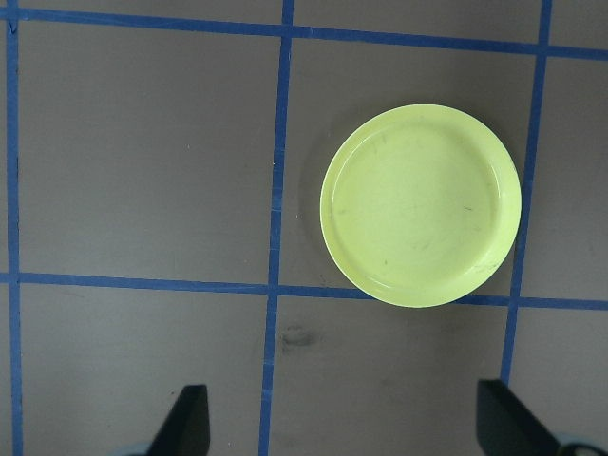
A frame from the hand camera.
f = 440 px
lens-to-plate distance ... 416mm
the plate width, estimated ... 188mm
